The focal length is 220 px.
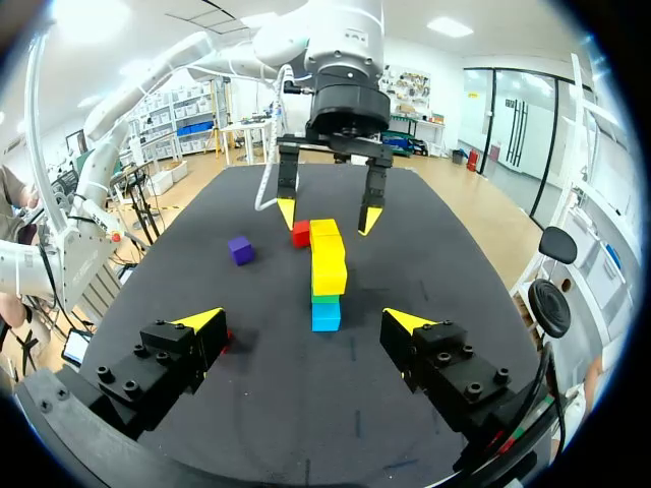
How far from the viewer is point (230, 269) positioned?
315mm

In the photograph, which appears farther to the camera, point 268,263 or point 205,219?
point 205,219

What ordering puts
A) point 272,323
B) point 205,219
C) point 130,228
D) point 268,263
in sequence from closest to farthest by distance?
point 272,323 < point 268,263 < point 205,219 < point 130,228

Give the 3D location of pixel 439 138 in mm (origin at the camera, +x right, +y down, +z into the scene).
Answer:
(2697, -2079, 3620)

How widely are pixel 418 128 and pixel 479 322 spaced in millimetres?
4589

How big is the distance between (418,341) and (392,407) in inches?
6.52

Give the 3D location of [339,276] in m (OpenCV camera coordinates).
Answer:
(0.024, 0.035, 0.192)

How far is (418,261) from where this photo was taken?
325 mm

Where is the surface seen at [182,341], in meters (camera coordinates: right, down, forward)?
(-0.045, 0.037, 0.059)

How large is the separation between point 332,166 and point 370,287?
49.8 centimetres

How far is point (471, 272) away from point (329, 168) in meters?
0.515

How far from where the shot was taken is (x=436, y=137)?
368.1cm

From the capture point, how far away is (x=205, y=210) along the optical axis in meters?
0.463

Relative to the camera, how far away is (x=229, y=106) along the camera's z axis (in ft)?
11.253

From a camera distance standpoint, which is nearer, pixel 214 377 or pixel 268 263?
pixel 214 377

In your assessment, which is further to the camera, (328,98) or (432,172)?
(432,172)

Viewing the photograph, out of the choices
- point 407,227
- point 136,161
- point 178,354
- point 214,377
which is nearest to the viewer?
point 178,354

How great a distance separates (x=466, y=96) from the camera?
2.940 m

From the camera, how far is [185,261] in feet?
1.070

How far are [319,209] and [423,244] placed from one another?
22.4cm

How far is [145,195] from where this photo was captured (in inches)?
91.97

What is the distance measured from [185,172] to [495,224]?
4291mm

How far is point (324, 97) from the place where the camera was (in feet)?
0.501
